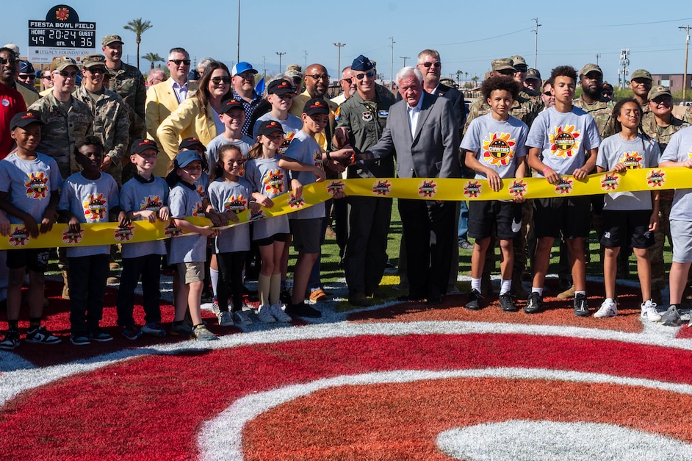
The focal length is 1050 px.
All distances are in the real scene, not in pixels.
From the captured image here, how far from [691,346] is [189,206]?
4256 mm

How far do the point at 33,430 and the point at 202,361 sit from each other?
184 centimetres

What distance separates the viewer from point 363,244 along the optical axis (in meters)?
10.3

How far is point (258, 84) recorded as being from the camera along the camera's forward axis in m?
12.7

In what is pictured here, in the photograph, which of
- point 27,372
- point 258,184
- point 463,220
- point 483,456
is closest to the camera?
point 483,456

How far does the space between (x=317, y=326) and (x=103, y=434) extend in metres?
3.25

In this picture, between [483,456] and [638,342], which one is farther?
[638,342]

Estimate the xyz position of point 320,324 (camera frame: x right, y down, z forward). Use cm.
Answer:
(-21, 81, 931)

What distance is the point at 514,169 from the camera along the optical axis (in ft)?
31.9

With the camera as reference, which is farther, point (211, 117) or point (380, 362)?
point (211, 117)

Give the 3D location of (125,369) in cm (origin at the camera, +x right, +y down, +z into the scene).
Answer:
(-155, 97, 764)

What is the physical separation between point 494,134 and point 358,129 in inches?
61.7

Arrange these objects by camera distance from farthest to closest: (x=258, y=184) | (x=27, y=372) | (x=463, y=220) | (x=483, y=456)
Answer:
(x=463, y=220) → (x=258, y=184) → (x=27, y=372) → (x=483, y=456)

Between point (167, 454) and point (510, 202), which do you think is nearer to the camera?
point (167, 454)

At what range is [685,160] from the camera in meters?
9.25

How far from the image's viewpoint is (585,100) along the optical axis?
11094 mm

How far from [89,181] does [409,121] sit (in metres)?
3.16

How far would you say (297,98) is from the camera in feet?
36.2

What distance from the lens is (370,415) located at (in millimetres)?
6564

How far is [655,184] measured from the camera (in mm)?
9213

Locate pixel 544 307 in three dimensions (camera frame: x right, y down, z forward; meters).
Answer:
(1.91, 0.74, 10.06)

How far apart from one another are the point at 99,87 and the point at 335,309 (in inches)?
119

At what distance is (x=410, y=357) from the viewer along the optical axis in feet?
26.6
